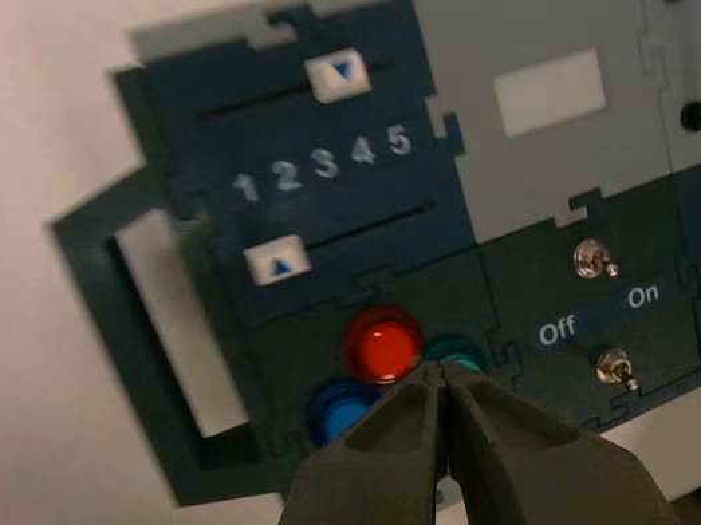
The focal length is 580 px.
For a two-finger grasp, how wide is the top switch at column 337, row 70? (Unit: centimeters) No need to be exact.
2
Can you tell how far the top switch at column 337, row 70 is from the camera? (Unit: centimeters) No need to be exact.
21
